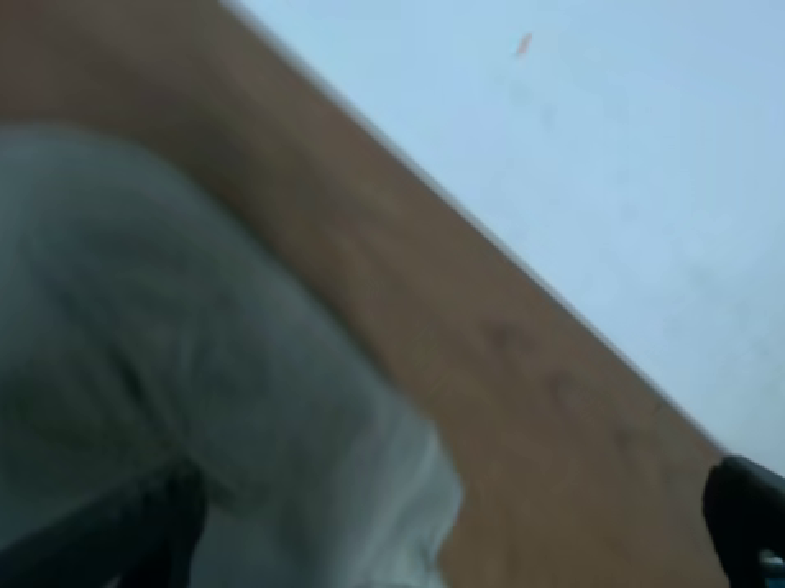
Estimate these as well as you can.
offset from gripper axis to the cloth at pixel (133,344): 7.9in left / 3.9in down
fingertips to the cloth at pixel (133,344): 12.0in
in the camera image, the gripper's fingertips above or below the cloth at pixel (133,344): below
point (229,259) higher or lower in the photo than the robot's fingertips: higher
